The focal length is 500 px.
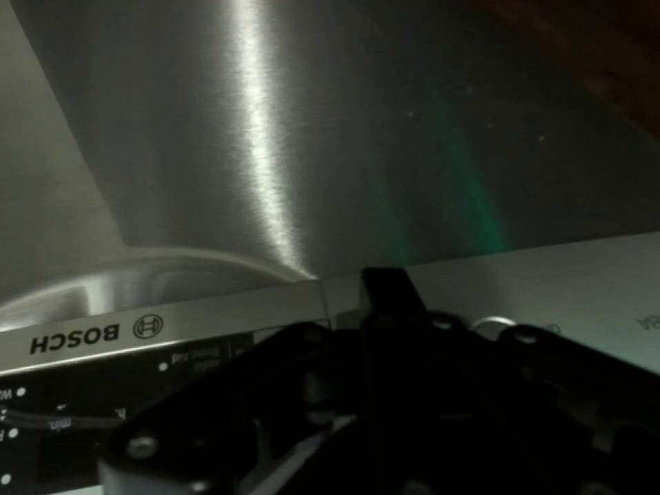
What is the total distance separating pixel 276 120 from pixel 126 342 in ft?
0.624

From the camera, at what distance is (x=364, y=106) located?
336mm

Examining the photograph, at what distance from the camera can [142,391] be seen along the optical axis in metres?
0.175

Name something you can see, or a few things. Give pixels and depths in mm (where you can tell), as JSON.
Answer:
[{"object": "dishwasher", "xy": [177, 138], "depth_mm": 320}, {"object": "round button", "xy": [495, 322]}]

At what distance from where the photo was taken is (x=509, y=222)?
253 mm

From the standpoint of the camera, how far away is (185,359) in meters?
0.183

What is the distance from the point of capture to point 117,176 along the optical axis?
0.294 meters

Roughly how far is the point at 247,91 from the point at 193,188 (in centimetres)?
11.2

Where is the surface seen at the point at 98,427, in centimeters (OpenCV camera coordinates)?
(-8.0, 6.2, 16.7)

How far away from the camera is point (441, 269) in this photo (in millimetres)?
211

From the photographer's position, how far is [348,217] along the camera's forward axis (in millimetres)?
260

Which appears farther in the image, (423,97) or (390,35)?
(390,35)

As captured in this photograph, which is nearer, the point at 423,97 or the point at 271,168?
the point at 271,168

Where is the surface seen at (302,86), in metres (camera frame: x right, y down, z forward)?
(-0.020, -0.116, 0.361)

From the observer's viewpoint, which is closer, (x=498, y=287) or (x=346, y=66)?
(x=498, y=287)

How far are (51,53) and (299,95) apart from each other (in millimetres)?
253

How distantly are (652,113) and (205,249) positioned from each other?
0.972 feet

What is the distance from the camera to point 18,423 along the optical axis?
0.550ft
